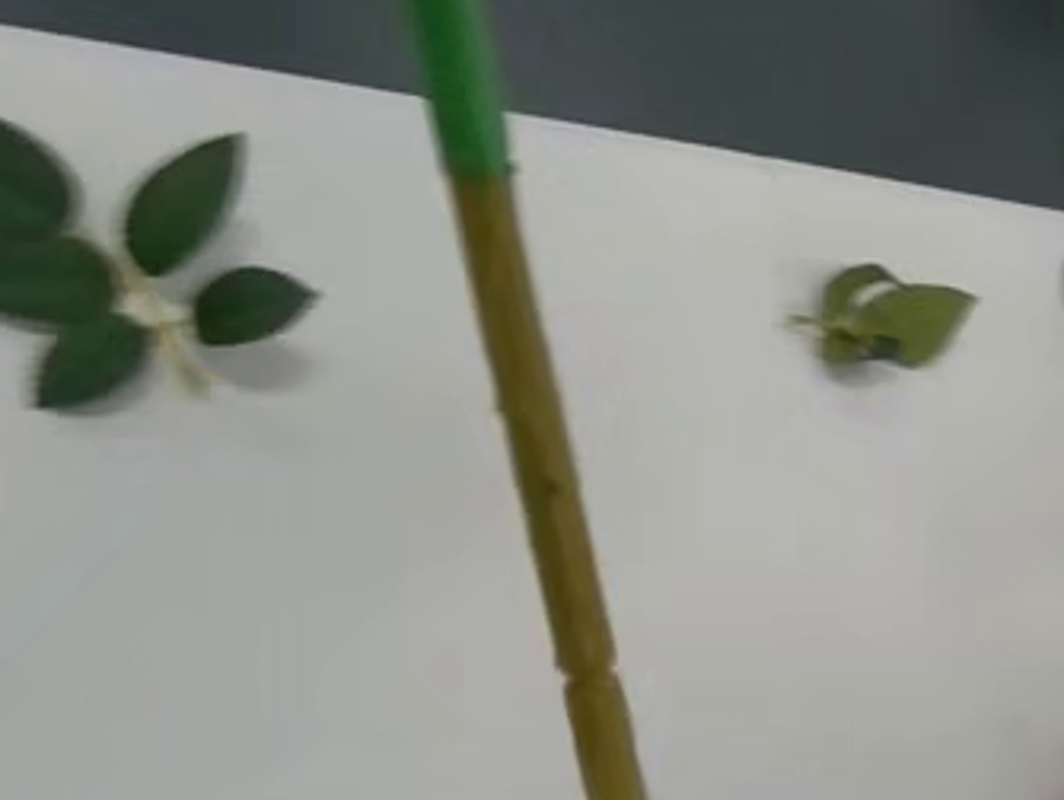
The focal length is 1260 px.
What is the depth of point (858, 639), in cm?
56.8
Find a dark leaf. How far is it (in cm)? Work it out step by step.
Position in the image: (192, 199)
Endpoints: (131, 254), (243, 141)
Size in the image = √((243 - 131)² + (254 - 141)²) = 159 px
Physical size ≈ 5.7 cm
Distance from the camera = focal length × physical size / size in the image = 1260 × 5.7 / 159 = 45.2 cm
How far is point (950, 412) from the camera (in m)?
0.669
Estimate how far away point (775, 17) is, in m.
2.080
